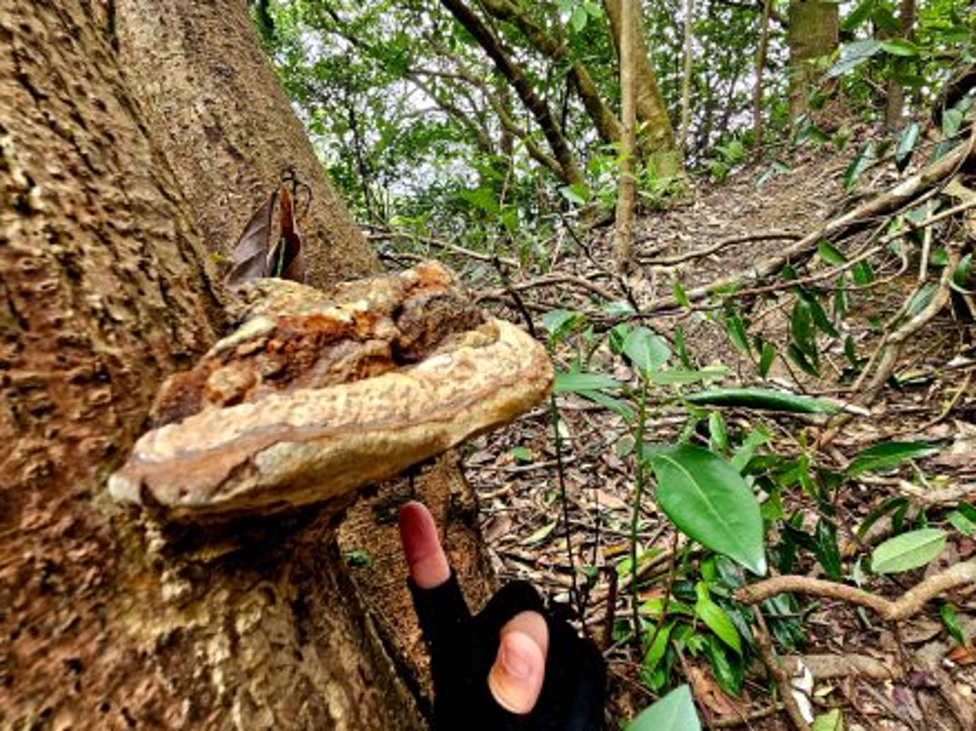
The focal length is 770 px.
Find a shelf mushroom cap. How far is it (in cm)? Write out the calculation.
Position in the image: (332, 398)
Opposite edges: (110, 478), (523, 332)
Size in the image = √((523 − 110)² + (478 − 332)²) = 438 px
Physical size ≈ 17.0 cm
Distance from the camera = focal length × physical size / size in the image = 770 × 17.0 / 438 = 29.9 cm
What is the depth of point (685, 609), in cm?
72.4
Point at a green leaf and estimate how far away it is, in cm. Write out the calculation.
Position in the image: (761, 401)
Opposite edges: (685, 396), (839, 407)
Size in the image = √((839 − 685)² + (407 − 396)²) = 154 px
Physical size ≈ 9.7 cm
Distance from the camera = focal length × physical size / size in the image = 770 × 9.7 / 154 = 48.5 cm
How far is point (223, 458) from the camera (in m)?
0.27
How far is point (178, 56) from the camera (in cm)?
73.5
